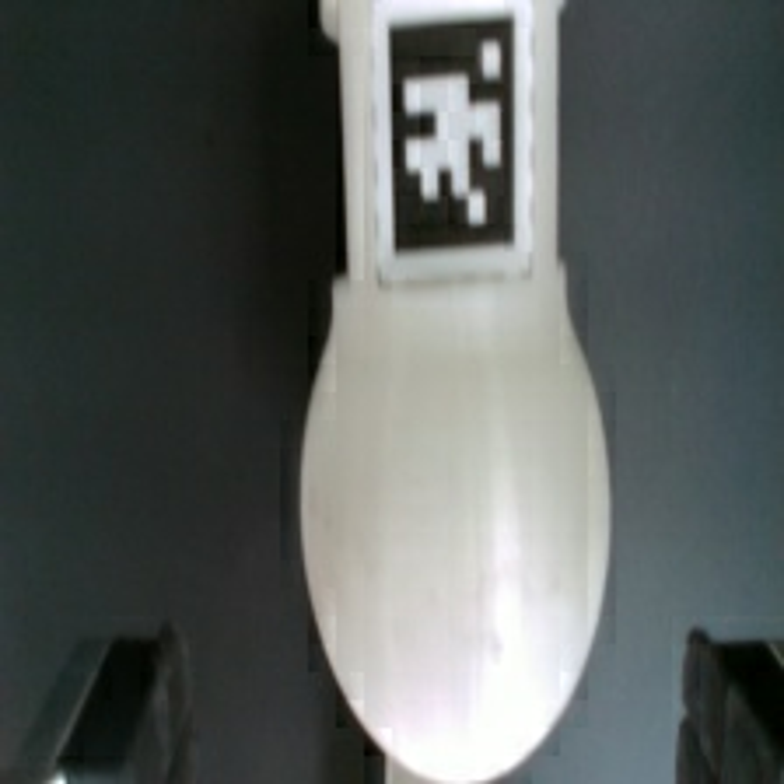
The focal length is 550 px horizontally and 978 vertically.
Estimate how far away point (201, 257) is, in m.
0.13
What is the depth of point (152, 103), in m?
0.12
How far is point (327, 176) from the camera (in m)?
0.13
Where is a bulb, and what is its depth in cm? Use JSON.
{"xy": [456, 495], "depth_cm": 8.7}
